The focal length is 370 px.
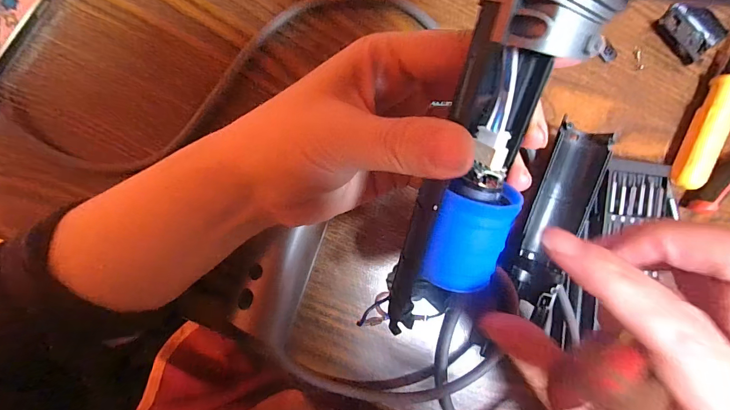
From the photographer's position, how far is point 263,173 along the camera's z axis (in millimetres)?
146

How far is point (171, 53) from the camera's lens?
9.19 inches

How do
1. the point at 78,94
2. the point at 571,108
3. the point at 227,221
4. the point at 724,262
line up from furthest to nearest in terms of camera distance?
the point at 571,108 > the point at 78,94 > the point at 227,221 > the point at 724,262

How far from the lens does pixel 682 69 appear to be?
0.867 feet

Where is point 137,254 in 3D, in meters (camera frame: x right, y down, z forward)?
(-0.109, 0.024, 0.180)

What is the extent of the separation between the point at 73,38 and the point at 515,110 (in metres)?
0.260

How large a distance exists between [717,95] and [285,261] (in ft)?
1.020

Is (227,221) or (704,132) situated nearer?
(227,221)

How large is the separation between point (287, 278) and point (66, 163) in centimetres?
15.4

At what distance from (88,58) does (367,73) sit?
0.198 m

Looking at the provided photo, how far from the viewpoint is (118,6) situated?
9.08 inches

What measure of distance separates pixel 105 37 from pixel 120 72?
2.3cm

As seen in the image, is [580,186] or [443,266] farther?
[580,186]

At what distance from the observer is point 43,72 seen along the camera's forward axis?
0.736ft

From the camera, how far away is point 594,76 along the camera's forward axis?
25.7 centimetres

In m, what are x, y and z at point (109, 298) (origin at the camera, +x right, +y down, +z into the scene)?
(-0.124, 0.046, 0.182)

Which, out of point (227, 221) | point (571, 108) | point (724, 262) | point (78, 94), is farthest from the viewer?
point (571, 108)

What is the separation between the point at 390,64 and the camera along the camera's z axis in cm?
13.7

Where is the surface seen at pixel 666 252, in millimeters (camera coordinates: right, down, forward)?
(90, 14, 109)

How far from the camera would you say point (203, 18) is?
234mm

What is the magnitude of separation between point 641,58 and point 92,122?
371 mm

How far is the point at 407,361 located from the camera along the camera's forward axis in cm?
24.5

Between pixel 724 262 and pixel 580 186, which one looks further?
pixel 580 186
